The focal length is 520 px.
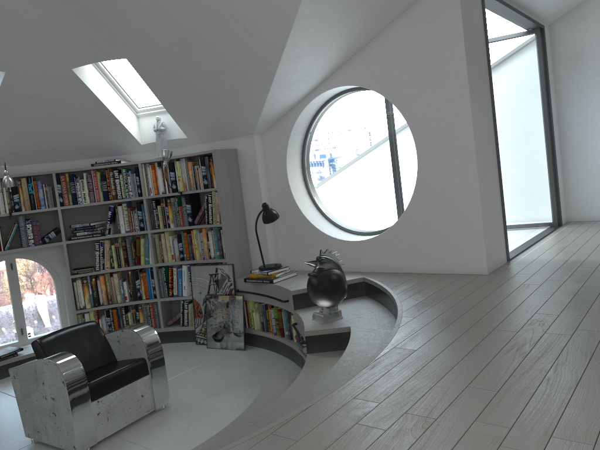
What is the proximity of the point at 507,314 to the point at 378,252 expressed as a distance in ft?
5.90

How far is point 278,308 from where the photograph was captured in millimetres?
4950

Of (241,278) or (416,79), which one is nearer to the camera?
(416,79)

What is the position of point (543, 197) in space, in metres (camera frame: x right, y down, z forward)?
(12.34, -0.62, 26.32)

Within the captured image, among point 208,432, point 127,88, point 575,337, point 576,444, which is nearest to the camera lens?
point 576,444

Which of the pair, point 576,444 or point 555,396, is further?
point 555,396

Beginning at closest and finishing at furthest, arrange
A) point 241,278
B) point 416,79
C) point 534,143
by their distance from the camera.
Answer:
point 416,79 → point 241,278 → point 534,143

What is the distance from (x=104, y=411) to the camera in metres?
3.61

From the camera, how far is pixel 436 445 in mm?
1791

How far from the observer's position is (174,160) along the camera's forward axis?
5647 millimetres

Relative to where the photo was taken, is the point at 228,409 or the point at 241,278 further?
the point at 241,278

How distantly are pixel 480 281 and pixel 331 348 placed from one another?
1.27m

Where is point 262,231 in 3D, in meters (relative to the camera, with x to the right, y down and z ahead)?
(-0.40, 0.24, 5.54)

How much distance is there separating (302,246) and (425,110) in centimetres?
190

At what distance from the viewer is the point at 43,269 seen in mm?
29700

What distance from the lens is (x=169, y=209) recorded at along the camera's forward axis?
18.8ft

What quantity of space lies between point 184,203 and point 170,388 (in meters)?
2.01

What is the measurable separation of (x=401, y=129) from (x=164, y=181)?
3697cm

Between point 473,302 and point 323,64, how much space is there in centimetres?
243

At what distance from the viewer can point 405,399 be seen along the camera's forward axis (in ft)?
7.12

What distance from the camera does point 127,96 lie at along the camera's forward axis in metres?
5.62

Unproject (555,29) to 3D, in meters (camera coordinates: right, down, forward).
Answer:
(3.15, -2.22, 6.39)

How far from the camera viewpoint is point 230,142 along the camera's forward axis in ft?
18.6
